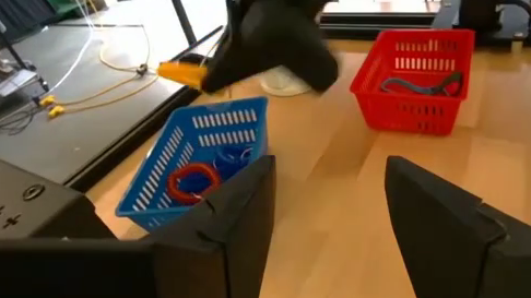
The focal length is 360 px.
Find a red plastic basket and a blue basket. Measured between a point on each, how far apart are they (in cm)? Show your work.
Red plastic basket: pixel (414, 56), depth ≈ 46.6 cm
Blue basket: pixel (204, 128), depth ≈ 41.1 cm
Difference in the image plane ≈ 27.8 cm
Depth difference = 46.6 − 41.1 = 5.5 cm
Straight-line distance = √(difference in the image plane² + depth difference²) = √(27.8² + 5.5²) = 28.3 cm
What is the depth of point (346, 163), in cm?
36.4
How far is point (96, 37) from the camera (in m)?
3.717
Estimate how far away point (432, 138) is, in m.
0.370
